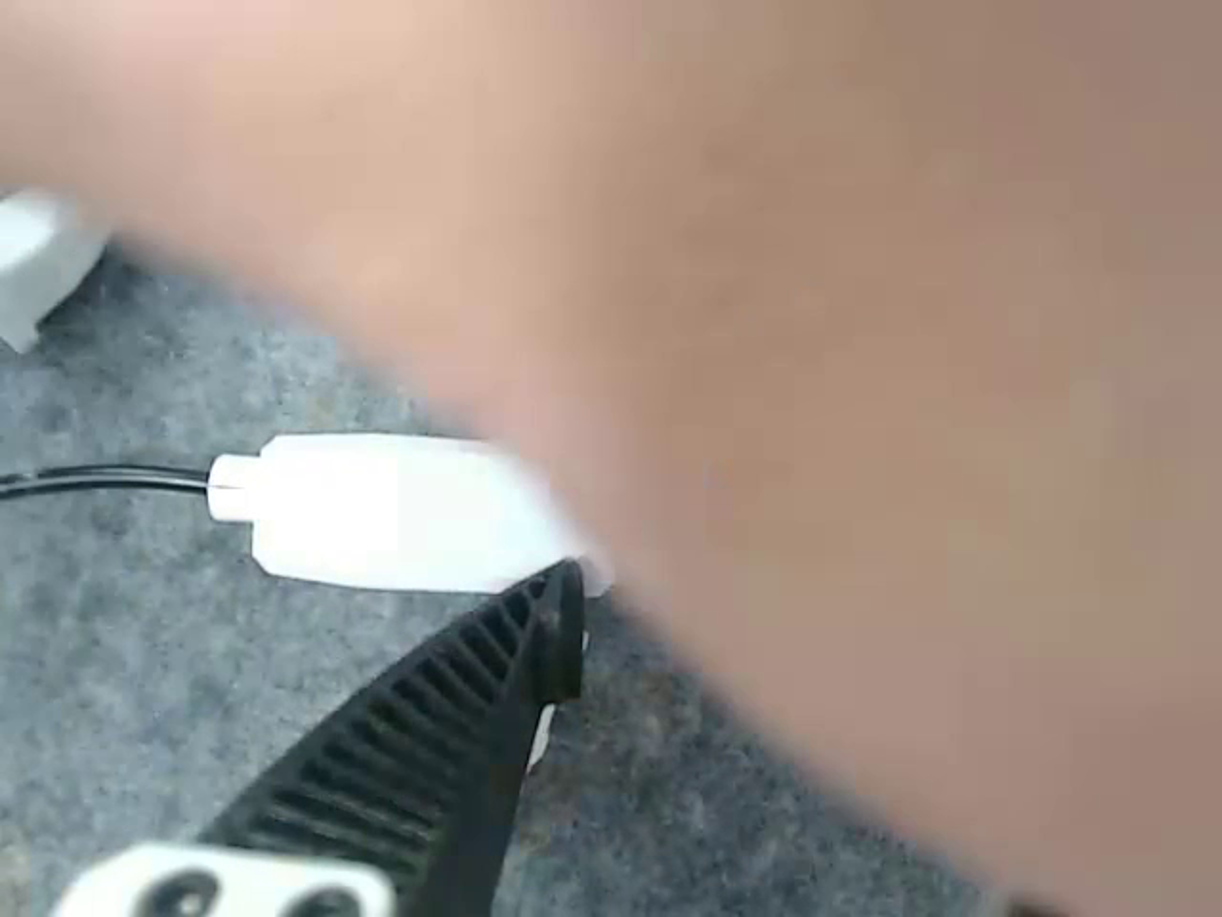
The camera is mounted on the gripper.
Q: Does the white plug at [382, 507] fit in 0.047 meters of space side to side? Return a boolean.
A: true
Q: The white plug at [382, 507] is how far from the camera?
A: roughly 13.7 centimeters
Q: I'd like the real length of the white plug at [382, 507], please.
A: roughly 5.6 centimeters
